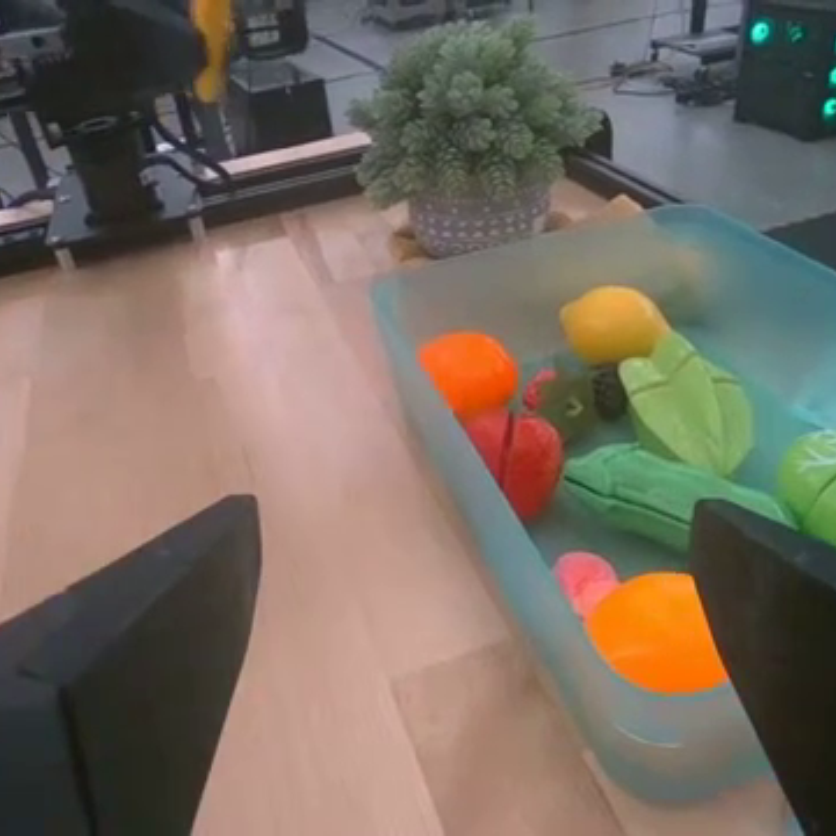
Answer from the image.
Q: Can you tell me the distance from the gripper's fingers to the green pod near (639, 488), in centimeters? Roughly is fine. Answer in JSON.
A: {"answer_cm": 19}
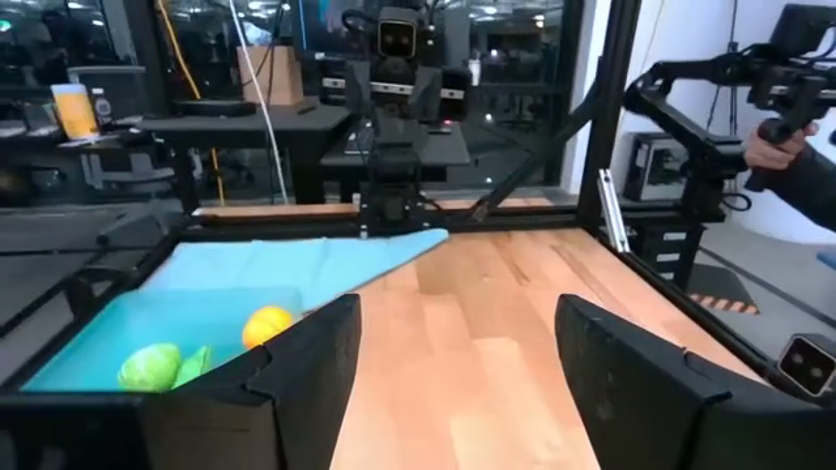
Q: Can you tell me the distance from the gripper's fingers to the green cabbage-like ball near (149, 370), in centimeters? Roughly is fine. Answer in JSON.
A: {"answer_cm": 37}
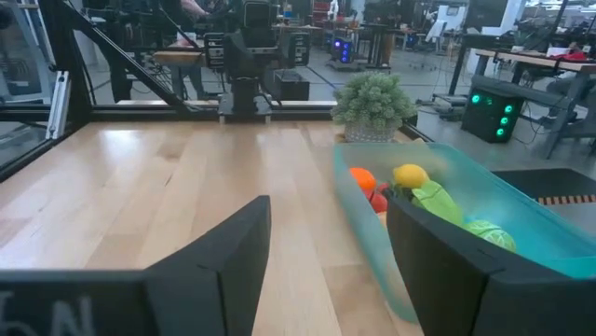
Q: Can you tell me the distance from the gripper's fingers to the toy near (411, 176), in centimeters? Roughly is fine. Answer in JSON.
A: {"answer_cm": 36}
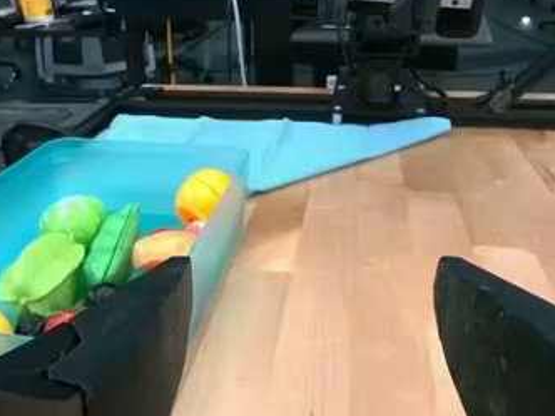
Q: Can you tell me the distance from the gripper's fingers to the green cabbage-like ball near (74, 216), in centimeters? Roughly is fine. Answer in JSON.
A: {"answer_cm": 34}
